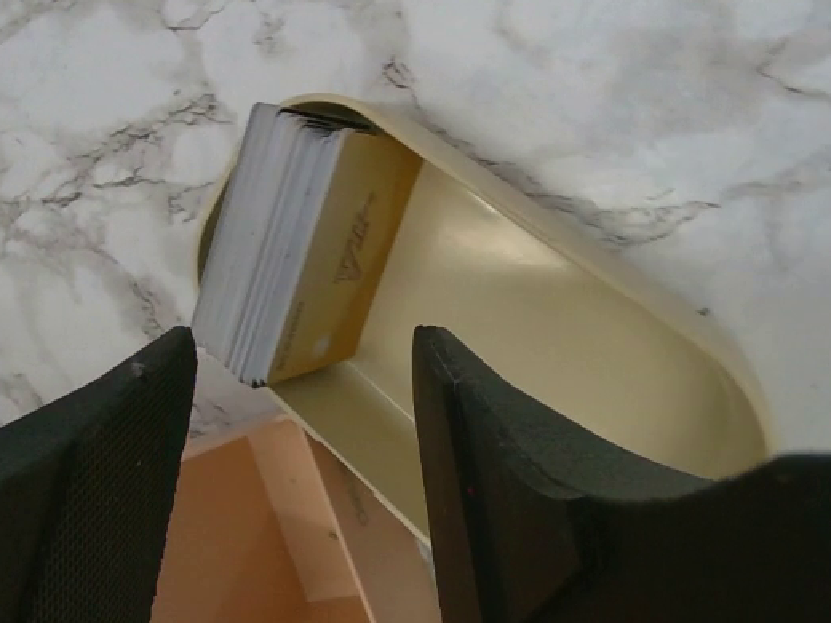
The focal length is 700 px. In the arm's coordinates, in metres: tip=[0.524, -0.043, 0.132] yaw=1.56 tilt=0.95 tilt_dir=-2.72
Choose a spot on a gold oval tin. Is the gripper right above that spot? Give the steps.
Gold oval tin: pixel (548, 326)
Spot straight below the gripper: (471, 293)
Gap right in the image: about 0.026 m
Gap up in the image: about -0.010 m
Image right, in the arm's axes = (cos(yaw), sin(yaw)) = (cos(1.56), sin(1.56)) = (0.011, 1.000)
Image up, in the arm's axes = (-sin(yaw), cos(yaw)) = (-1.000, 0.011)
Move = gap right * image right + gap up * image up = 0.026 * (0.011, 1.000) + (-0.010) * (-1.000, 0.011) = (0.010, 0.026) m
Goal = tip + move = (0.524, -0.043) + (0.010, 0.026) = (0.534, -0.017) m
Distance to move = sqrt(0.010^2 + 0.026^2) = 0.028 m
Lined up (within 0.02 m)? 0.028 >= 0.02, so no
